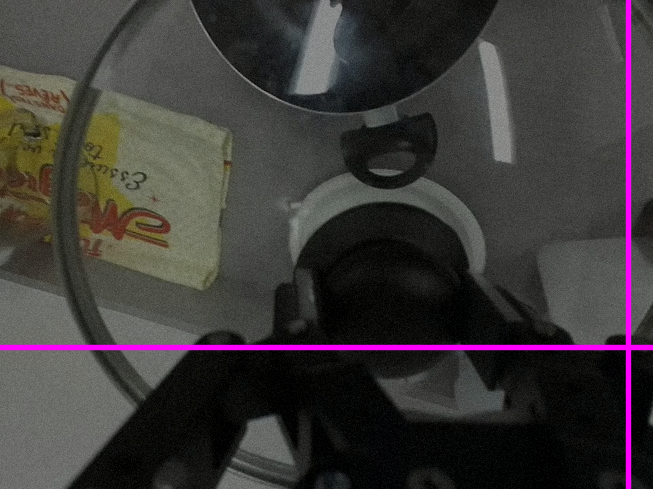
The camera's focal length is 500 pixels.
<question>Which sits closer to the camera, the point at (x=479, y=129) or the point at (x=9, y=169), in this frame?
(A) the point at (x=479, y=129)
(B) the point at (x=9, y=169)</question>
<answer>A</answer>
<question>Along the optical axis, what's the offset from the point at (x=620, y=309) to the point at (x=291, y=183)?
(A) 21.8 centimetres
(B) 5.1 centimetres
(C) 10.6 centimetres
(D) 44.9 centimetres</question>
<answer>C</answer>
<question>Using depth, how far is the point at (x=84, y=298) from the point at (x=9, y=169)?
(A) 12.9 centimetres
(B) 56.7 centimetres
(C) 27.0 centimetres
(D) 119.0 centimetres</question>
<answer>B</answer>
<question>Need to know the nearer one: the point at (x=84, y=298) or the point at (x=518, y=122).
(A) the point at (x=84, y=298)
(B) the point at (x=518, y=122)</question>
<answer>A</answer>
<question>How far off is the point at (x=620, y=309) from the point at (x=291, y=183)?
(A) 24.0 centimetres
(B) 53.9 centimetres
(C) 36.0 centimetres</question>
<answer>C</answer>
